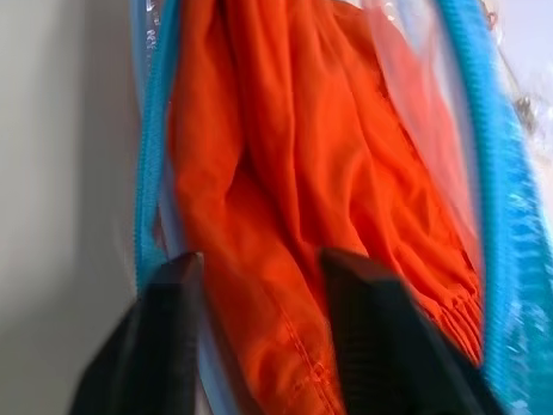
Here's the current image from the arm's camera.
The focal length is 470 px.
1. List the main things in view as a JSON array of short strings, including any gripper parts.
["orange fabric", "clear bag with blue edging", "two black gripper fingers", "pale grey surface"]
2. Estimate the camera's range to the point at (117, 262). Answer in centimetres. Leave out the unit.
12.4
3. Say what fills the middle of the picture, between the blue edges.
It is a piece of bright orange fabric, possibly a garment.
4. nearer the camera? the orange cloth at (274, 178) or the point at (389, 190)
orange cloth at (274, 178)
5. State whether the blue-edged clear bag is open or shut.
The bag is open.
